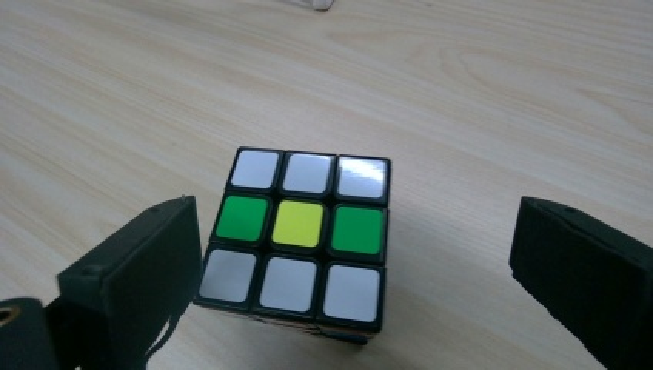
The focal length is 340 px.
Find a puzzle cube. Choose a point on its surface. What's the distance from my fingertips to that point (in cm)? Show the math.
Where the fingertips would meet: at (352, 204), depth ≈ 11.2 cm
Puzzle cube: at (298, 235), depth ≈ 10.7 cm
Forward = object depth - fingertip depth = 10.7 - 11.2 = -0.5 cm
Right of the fingertips ≈ -1.8 cm
Down from the fingertips ≈ 1.0 cm
Straight-line distance = √(forward² + right² + down²) = √((-0.5)² + (-1.8)² + 1.0²) = 2.1 cm
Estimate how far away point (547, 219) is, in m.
0.077
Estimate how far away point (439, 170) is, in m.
0.175
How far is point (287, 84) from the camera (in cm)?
21.1
